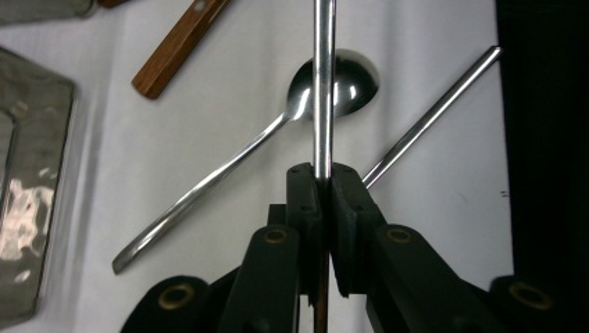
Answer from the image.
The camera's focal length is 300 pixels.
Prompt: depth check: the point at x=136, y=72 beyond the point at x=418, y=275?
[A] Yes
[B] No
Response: [A] Yes

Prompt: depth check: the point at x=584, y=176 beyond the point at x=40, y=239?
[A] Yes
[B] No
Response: [B] No

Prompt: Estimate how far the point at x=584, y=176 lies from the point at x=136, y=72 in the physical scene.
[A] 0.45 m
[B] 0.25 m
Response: [B] 0.25 m

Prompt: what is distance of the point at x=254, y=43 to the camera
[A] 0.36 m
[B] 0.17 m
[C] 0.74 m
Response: [B] 0.17 m

